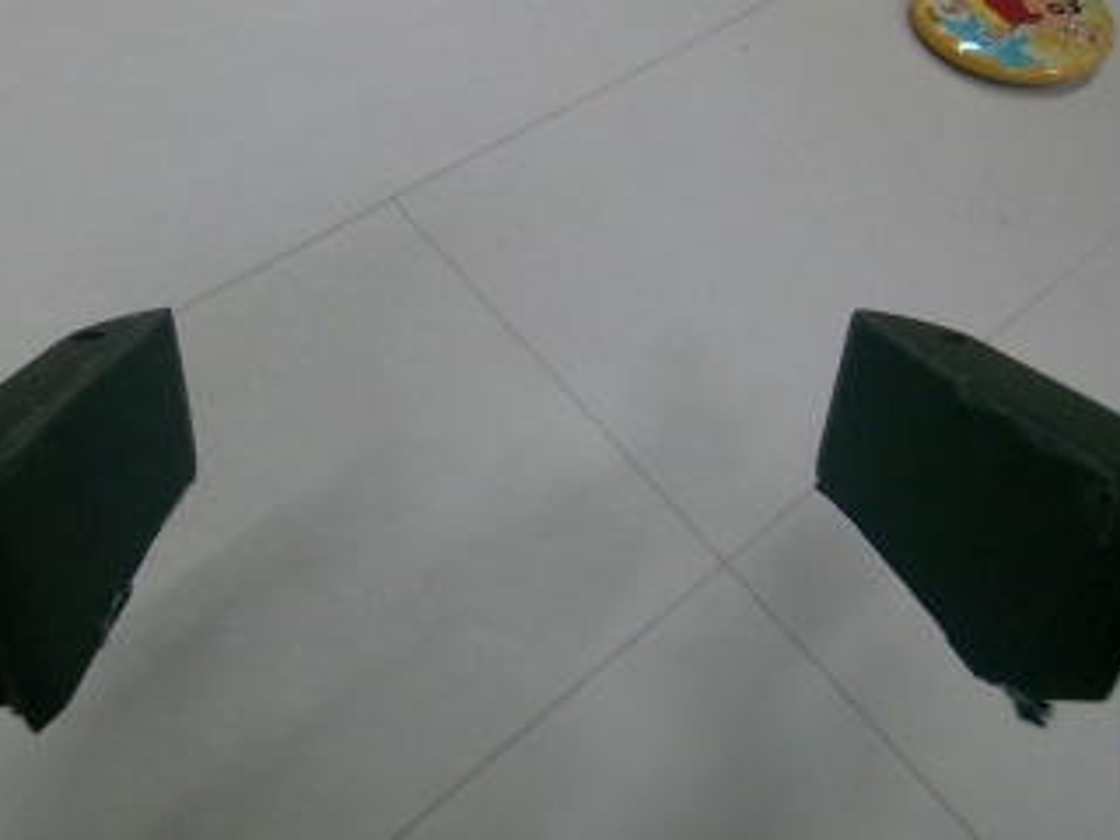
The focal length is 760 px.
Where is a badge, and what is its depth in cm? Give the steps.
Pixel: (1013, 33)
Endpoints: (925, 43), (1111, 43)
Apparent span = 1111 - 925 = 186 px
Actual span ≈ 4.0 cm
Distance from the camera = focal length × actual span / apparent span = 760 × 4.0 / 186 = 16.3 cm
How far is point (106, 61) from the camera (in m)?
0.169
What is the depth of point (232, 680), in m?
0.109
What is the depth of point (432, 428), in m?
0.129
